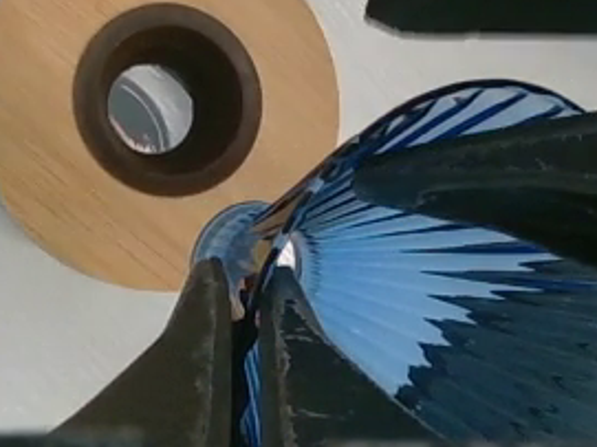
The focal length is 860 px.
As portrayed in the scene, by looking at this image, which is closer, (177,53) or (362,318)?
(362,318)

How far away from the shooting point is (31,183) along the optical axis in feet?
0.823

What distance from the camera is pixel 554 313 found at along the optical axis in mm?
184

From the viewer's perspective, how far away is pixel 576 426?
0.590 feet

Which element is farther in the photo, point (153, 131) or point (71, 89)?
point (153, 131)

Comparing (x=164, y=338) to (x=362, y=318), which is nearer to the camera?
(x=164, y=338)

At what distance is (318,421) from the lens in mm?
83

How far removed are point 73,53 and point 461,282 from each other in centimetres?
14.0

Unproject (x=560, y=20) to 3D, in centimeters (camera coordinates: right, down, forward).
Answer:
(4.9, -3.8, 16.2)

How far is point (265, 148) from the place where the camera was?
0.284 metres

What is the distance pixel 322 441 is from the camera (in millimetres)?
78

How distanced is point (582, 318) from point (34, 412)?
0.278 m

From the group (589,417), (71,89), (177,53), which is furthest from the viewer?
(177,53)

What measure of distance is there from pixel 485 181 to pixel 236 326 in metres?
0.047

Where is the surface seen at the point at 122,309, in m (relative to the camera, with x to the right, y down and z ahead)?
(-0.083, 0.040, 0.404)

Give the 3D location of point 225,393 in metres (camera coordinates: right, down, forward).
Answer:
(-0.008, 0.018, 0.091)

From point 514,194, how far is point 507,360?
0.056m

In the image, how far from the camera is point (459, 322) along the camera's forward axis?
0.612 feet

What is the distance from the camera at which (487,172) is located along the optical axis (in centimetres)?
13.4

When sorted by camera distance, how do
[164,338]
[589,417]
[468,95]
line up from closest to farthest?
[164,338], [468,95], [589,417]

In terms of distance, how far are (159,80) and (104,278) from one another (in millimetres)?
172

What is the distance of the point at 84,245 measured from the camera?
0.258 m

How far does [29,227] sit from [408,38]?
0.283 meters
